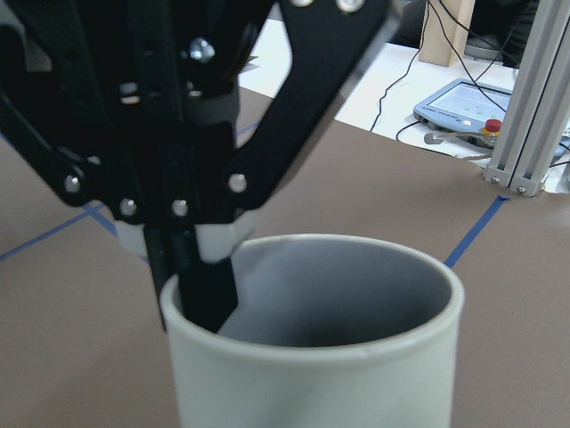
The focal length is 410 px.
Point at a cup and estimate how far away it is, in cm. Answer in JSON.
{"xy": [339, 336], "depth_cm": 17.0}
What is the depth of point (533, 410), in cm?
31.9
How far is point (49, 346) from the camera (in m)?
0.39
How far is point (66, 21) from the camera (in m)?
0.10
